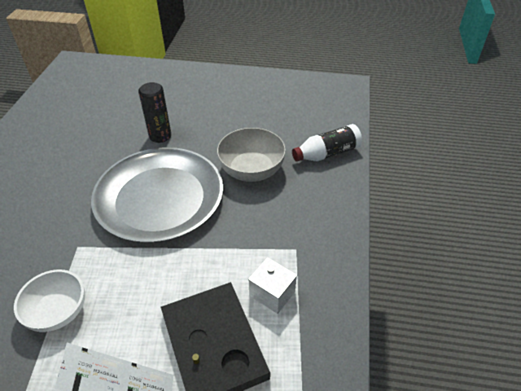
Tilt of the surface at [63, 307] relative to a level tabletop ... 0 deg
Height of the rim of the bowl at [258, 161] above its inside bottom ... 0.049 m
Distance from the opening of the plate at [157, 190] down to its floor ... 0.021 m
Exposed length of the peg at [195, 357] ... 0.014 m
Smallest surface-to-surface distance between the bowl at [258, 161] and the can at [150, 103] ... 0.146 m
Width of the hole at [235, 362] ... 0.042 m
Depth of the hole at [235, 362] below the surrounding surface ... 0.013 m
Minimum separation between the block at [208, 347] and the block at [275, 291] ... 0.024 m
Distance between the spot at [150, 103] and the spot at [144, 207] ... 0.229 m
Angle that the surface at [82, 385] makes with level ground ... 43 deg
